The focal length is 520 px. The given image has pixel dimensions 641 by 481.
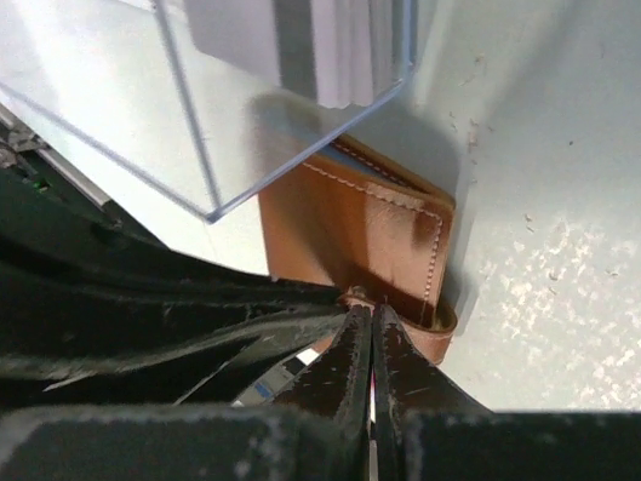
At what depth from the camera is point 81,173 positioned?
1.273 feet

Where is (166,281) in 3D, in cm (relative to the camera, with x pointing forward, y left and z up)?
(13.6, 3.8, -1.1)

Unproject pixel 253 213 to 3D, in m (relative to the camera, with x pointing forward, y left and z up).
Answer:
(0.232, 0.028, 0.011)

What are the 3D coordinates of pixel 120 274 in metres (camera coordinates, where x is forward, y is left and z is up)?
(0.127, 0.046, -0.008)

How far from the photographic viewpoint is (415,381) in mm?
88

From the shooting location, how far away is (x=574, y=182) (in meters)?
0.113

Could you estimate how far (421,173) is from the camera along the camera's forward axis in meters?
0.146

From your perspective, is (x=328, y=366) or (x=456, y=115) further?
(x=456, y=115)

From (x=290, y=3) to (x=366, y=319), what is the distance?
0.076 metres

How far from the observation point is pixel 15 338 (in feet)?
0.311

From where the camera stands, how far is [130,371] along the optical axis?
0.130 meters

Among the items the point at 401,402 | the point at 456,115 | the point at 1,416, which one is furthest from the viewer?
the point at 456,115

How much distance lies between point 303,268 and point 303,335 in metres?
0.029

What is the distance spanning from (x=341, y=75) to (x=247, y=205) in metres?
0.117

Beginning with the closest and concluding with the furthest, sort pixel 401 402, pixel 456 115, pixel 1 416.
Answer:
pixel 401 402
pixel 1 416
pixel 456 115

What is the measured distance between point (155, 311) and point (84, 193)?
0.313 metres

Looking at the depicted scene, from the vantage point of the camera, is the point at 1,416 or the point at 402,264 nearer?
the point at 1,416

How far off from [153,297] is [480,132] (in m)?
0.089

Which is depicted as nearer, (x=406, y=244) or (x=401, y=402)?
(x=401, y=402)

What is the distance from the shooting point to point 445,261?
5.88 inches

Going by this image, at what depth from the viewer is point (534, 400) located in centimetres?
16.7

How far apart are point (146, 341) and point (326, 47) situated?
0.078m

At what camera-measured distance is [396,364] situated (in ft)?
0.316
